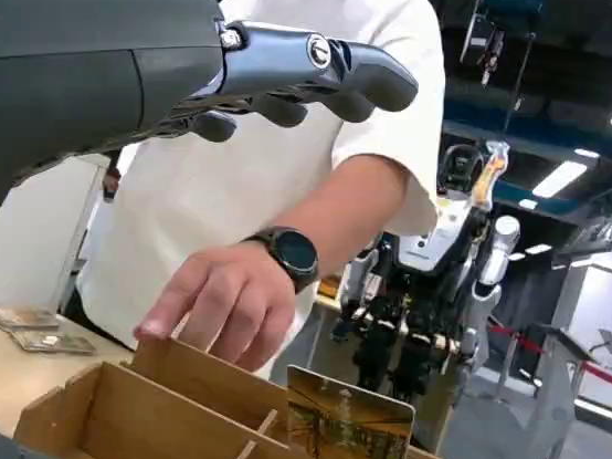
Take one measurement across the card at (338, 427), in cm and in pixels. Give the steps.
Real span ≈ 5.1 cm
Endpoints: (290, 411), (406, 450)
Apparent span = √((406 - 290)² + (450 - 411)²) = 122 px
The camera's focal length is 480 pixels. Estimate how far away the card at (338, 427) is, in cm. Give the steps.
Distance = focal length · real span / apparent span = 480 · 5.1 / 122 = 20.1 cm
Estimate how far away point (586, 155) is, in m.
3.816
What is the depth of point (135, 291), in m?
0.681
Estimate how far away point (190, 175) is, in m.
0.661
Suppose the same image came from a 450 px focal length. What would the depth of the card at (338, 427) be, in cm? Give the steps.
Distance = focal length · real span / apparent span = 450 · 5.1 / 122 = 18.8 cm
